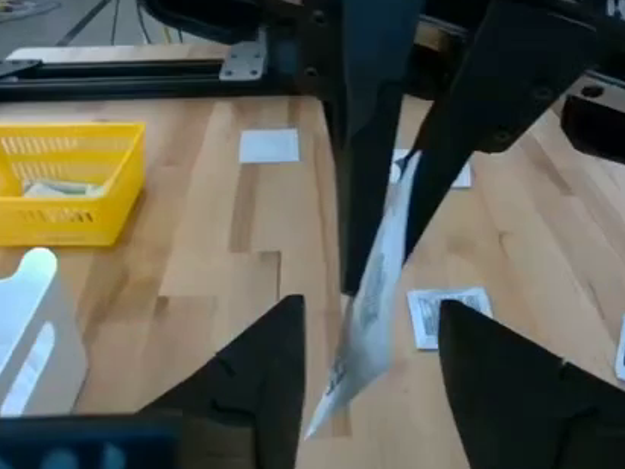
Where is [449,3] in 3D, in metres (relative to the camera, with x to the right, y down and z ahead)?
(0.037, -0.062, 0.129)

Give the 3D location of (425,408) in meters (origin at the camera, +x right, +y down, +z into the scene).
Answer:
(0.066, 0.101, 0.284)

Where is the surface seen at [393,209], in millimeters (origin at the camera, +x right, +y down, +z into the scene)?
(18, -6, 112)

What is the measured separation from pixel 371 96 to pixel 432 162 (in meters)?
0.022

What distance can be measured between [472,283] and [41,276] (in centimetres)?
27.8

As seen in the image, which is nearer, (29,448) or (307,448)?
(29,448)

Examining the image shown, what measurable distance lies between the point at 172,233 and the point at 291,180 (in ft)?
0.394

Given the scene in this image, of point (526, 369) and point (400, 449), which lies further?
point (400, 449)

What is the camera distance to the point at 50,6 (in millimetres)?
3574

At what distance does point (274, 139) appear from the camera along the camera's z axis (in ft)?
1.711

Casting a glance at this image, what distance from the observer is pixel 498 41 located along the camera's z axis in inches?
4.53

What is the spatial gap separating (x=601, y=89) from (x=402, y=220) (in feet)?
0.264

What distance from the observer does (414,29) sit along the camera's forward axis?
0.116 meters

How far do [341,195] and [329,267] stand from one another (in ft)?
0.818

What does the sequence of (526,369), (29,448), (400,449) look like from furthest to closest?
(400,449) > (526,369) > (29,448)

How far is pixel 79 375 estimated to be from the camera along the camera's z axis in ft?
0.975

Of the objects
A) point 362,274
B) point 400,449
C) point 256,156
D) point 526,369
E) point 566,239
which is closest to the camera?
point 526,369

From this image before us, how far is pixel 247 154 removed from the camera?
501 millimetres

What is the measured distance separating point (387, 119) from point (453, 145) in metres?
0.018

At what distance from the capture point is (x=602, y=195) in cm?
43.4

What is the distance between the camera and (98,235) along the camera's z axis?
0.387 m

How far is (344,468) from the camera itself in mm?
260

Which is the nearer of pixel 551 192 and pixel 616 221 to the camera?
pixel 616 221
